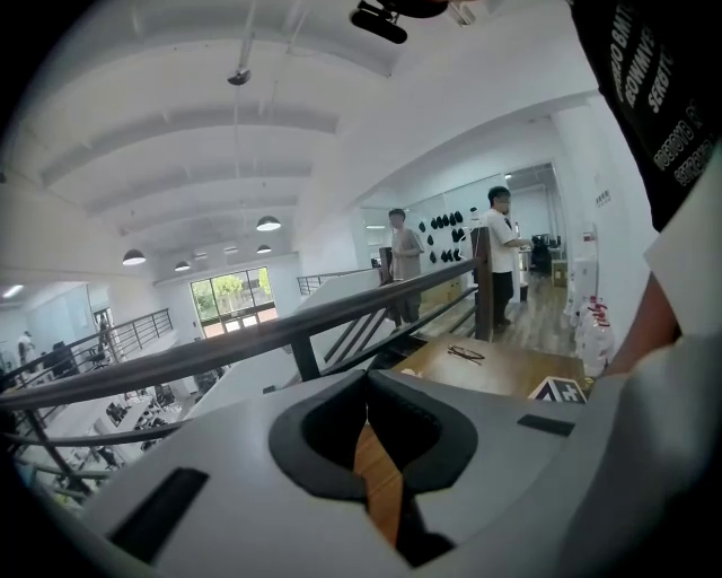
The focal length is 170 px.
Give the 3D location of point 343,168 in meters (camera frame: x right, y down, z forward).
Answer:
(-0.334, -2.081, 2.626)

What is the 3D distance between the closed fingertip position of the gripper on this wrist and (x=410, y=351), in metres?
2.27

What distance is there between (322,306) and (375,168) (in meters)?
2.36

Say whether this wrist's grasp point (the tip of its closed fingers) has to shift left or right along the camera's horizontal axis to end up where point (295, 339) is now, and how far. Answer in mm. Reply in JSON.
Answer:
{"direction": "left", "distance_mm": 202}

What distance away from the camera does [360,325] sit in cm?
229.9

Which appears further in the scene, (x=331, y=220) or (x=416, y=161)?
(x=331, y=220)

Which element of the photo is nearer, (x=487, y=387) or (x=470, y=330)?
(x=487, y=387)

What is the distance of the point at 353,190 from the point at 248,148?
7.250 feet

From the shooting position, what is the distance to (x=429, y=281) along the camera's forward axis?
794mm

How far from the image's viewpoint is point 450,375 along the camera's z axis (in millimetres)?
477

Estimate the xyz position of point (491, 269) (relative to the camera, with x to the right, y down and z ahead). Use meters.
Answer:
(1.198, -0.170, 1.366)

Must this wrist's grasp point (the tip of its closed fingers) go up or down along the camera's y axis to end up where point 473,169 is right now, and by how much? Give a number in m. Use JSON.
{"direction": "up", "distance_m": 2.013}

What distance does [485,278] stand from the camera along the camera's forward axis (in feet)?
4.35

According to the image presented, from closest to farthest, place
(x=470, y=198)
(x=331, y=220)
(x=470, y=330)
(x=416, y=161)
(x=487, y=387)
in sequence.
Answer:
(x=487, y=387) → (x=470, y=330) → (x=416, y=161) → (x=470, y=198) → (x=331, y=220)

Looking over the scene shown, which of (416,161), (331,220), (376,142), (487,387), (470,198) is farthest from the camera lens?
(331,220)

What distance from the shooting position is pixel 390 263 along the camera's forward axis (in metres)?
2.42

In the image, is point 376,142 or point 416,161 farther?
point 376,142

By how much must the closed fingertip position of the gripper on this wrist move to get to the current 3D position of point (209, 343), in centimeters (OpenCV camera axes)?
(-39.9, 9.1, 22.7)

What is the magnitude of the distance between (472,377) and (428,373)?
143 millimetres

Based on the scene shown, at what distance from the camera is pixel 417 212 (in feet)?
12.50

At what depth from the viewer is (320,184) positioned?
3366 millimetres

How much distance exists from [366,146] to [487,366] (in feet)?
9.41

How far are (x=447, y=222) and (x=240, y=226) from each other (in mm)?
5801

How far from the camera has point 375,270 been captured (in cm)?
253.6

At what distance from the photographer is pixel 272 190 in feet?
12.57

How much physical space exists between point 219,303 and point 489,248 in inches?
279.63

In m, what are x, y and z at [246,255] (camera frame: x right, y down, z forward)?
(-3.716, -1.019, 4.805)
